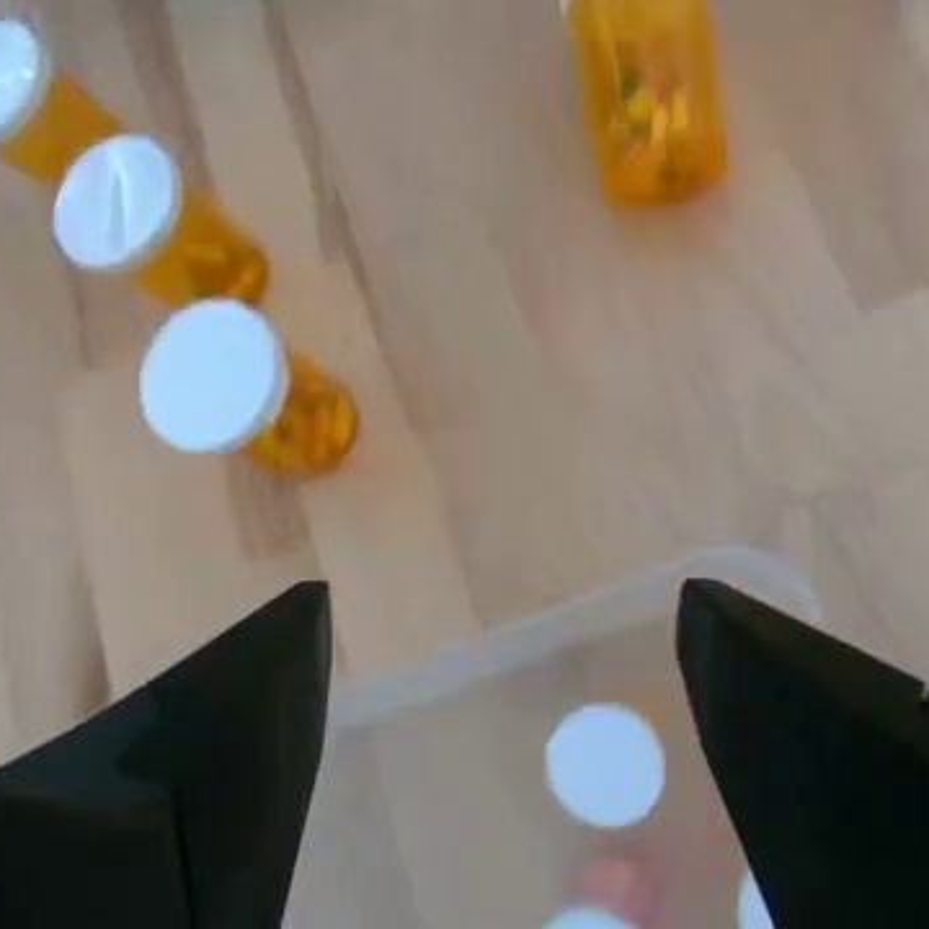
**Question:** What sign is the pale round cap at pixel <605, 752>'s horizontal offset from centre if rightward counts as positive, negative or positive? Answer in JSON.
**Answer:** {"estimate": "positive"}

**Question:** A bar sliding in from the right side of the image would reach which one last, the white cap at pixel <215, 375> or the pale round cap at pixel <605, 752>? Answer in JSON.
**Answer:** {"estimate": "the white cap"}

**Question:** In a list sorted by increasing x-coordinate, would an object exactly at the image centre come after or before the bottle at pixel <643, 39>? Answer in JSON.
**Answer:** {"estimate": "before"}

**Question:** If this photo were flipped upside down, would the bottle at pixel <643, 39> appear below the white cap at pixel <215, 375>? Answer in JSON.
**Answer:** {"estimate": "yes"}

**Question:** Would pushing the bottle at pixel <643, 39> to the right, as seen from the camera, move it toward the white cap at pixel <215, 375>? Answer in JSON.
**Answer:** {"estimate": "no"}

